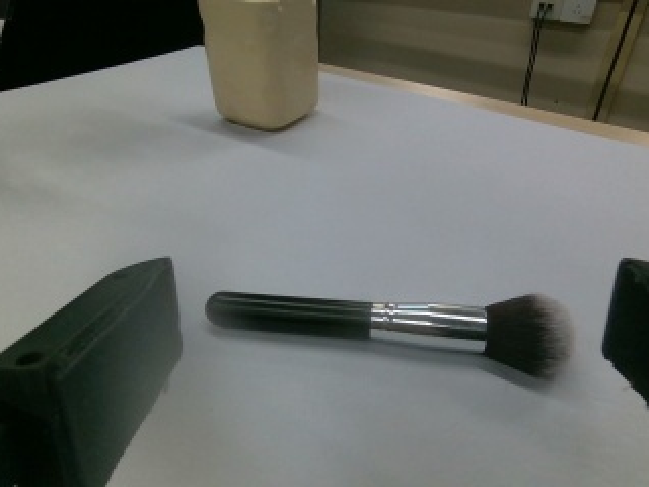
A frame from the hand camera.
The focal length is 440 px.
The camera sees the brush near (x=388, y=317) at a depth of 0.197m.
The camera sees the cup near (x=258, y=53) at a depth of 0.362m.
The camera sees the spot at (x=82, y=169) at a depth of 0.355m.
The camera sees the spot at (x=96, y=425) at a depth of 0.064m.
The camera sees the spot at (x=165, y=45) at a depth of 0.902m.
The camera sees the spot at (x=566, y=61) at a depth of 1.276m.
